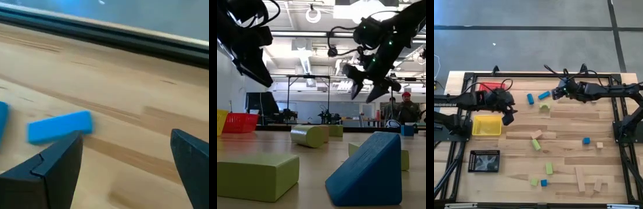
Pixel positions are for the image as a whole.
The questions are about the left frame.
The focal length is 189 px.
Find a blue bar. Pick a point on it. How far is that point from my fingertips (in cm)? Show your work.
Where the fingertips would meet: at (129, 136), depth ~ 10.9 cm
Blue bar: at (59, 127), depth ~ 21.9 cm
Ahead = object depth - fingertip depth = 21.9 - 10.9 = 11.0 cm
Right of the fingertips ~ -7.0 cm
Down from the fingertips ~ 0.8 cm
Straight-line distance = sqrt(ahead**2 + right**2 + down**2) = sqrt(11.0**2 + (-7.0)**2 + 0.8**2) = 13.1 cm
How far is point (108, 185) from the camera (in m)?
0.200
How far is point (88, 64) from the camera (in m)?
0.266
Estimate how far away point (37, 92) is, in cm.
26.1
